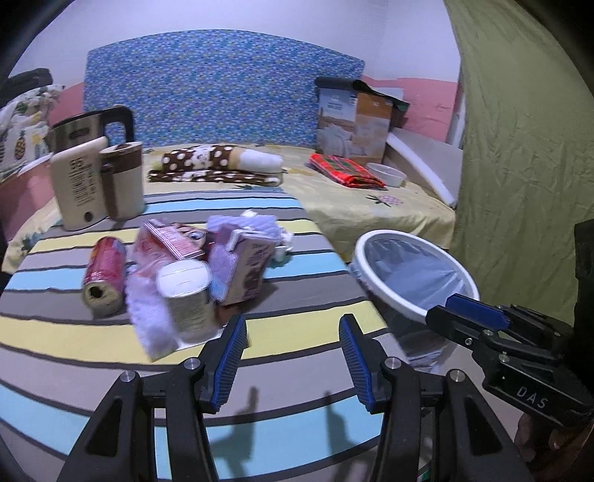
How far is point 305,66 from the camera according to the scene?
112.3cm

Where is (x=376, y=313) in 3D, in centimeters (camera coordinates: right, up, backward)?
(9.7, -6.3, -25.5)

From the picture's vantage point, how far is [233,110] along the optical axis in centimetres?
118.0

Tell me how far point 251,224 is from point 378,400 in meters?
0.24

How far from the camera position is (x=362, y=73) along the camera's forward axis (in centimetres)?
125.1

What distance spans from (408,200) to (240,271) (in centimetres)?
98.5

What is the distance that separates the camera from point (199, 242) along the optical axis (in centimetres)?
23.8

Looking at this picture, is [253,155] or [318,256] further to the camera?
[253,155]

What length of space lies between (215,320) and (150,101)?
148.2cm

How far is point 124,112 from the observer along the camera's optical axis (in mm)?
289

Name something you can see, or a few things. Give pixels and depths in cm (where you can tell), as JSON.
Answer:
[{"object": "green curtain", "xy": [519, 167]}, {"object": "dotted blanket roll", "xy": [215, 167], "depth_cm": 74.1}, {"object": "pink packet", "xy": [167, 245], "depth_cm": 19.8}, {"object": "red cloth", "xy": [345, 171], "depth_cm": 97.8}, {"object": "white can", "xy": [186, 293], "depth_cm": 16.1}, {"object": "box", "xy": [352, 122], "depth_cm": 108.7}]

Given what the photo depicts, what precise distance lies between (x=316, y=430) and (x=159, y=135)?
5.132ft

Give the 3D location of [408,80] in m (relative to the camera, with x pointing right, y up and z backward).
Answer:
(0.770, 1.214, -1.042)

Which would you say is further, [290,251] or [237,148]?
[237,148]

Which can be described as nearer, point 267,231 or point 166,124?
point 267,231

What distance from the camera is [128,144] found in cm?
30.1

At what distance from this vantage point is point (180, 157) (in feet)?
2.25

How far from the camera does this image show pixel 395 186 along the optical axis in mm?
1127
